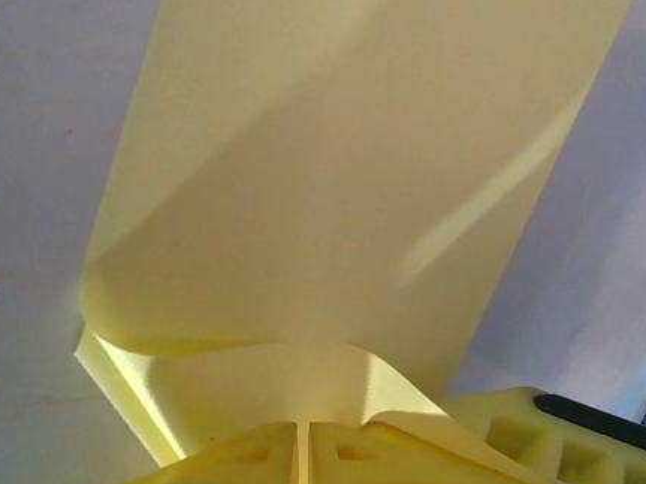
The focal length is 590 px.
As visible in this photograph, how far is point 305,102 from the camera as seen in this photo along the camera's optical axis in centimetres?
8.0

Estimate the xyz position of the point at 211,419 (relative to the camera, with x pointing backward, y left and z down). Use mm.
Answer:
(-87, 17, 26)

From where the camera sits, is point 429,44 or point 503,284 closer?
point 429,44

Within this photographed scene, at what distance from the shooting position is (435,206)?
11.5 centimetres

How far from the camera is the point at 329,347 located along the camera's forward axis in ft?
0.347

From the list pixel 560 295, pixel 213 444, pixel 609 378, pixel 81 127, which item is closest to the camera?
pixel 81 127

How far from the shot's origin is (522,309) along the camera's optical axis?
0.166 meters

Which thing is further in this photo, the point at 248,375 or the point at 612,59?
the point at 612,59

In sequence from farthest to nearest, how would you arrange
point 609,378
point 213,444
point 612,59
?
point 609,378
point 612,59
point 213,444

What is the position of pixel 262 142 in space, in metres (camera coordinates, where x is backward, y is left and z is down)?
(-0.077, 0.008, -0.013)

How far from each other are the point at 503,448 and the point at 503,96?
7.0 centimetres

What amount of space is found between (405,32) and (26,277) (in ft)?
0.210

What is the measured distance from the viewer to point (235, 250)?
81mm

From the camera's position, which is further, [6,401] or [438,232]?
[438,232]

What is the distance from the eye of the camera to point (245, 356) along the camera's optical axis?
0.089 m

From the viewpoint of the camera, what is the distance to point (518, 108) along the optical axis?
0.124m

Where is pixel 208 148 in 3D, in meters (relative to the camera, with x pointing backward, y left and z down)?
(-0.071, 0.014, -0.011)

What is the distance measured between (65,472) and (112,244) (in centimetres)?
3.1

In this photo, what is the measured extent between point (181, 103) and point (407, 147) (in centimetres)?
4.6

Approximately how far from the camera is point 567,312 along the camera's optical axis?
0.642 ft

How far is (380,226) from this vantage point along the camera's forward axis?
10.4 cm

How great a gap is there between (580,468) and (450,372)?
0.124 ft

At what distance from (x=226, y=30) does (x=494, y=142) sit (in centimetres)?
7.2
